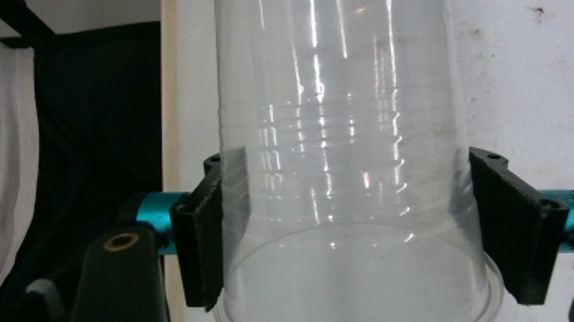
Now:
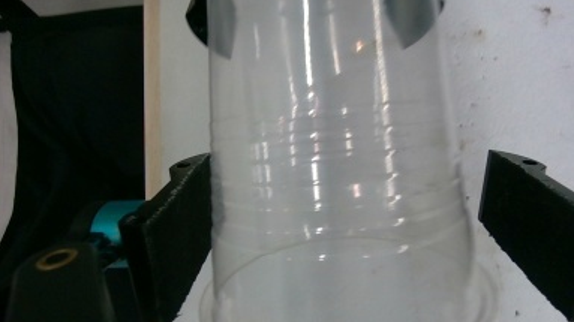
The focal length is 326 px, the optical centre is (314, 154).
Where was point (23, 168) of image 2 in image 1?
[43, 174]
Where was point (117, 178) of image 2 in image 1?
[132, 183]
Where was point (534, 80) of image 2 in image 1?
[530, 74]
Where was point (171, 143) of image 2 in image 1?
[188, 139]
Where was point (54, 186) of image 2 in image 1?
[72, 190]
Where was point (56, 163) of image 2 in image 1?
[74, 169]
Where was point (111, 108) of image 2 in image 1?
[126, 116]
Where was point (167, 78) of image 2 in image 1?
[183, 80]
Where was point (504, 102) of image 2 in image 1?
[502, 96]
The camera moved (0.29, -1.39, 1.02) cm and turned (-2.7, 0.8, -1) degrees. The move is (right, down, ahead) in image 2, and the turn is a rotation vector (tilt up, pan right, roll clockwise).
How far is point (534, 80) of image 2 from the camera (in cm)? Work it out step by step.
In image 1: (530, 74)
Lens distortion: small
Without the rotation = (530, 74) rotated by (2.7, -0.8, 1) degrees = (528, 62)
Disparity in y = 62 − 80 = -18 px
Pixels from centre = 62 − 154 = -92 px
Depth = (focal length × move down − pixels from centre × move ahead) / disparity = (326 × (-1.39) − (-92) × 1.02) / (-18) = (-453.14 − (-93.84)) / (-18) = -359.3 / (-18) = 20.0 cm
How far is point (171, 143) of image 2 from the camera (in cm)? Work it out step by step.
In image 1: (188, 139)
Lens distortion: small
Without the rotation = (188, 139) rotated by (2.7, -0.8, 1) degrees = (183, 121)
Disparity in y = 121 − 143 = -22 px
Pixels from centre = 121 − 154 = -33 px
Depth = (focal length × move down − pixels from centre × move ahead) / disparity = (326 × (-1.39) − (-33) × 1.02) / (-22) = (-453.14 − (-33.66)) / (-22) = -419.48 / (-22) = 19.1 cm
